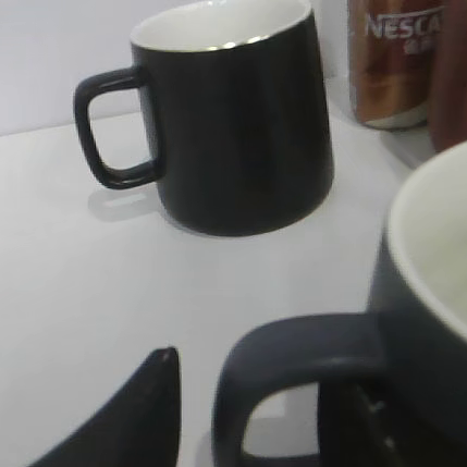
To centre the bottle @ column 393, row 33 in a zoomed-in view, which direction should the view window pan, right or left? right
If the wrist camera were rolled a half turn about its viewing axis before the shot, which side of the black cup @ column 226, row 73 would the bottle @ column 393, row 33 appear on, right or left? left
